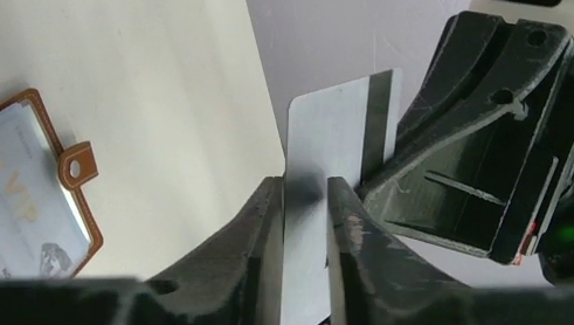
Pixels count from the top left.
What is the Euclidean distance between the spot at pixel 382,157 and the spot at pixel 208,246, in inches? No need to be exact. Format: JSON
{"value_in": 4}

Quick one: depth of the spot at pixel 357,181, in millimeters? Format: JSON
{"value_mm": 164}

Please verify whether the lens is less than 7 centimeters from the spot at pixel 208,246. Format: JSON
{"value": false}

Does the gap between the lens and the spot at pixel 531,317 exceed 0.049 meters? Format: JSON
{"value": false}

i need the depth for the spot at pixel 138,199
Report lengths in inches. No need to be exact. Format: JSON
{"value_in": 14}

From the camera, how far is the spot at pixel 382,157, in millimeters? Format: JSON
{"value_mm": 171}

